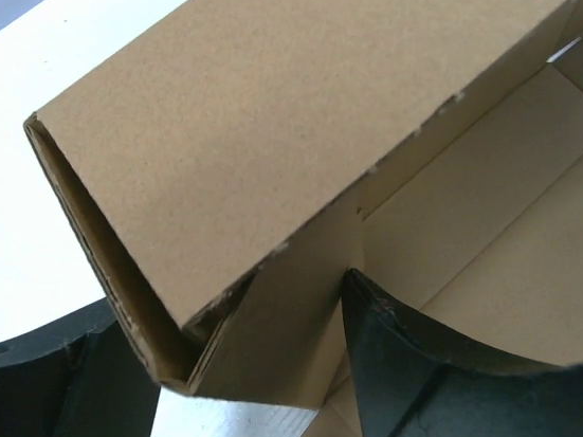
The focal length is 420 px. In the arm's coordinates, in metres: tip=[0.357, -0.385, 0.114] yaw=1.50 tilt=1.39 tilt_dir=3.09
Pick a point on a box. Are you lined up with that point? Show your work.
Box: at (236, 162)
Going straight down, the gripper lands at: (258, 275)
Offset right in the picture: about 0.007 m, ignoring height (the point only appears left of the landing spot because of the viewpoint)
Offset up in the picture: about -0.006 m, ignoring height (the point only appears above the landing spot because of the viewpoint)
Picture right, in the arm's axes = (cos(yaw), sin(yaw)) = (cos(1.50), sin(1.50)) = (0.071, 0.997)
Picture up, in the arm's axes = (-sin(yaw), cos(yaw)) = (-0.997, 0.071)
Move = offset right * picture right + offset up * picture up = 0.007 * (0.071, 0.997) + (-0.006) * (-0.997, 0.071) = (0.006, 0.007) m
Target = tip + move = (0.357, -0.385) + (0.006, 0.007) = (0.363, -0.378) m
Distance to move = sqrt(0.006^2 + 0.007^2) = 0.009 m
Lined up (within 0.02 m)? 0.009 < 0.02, so yes
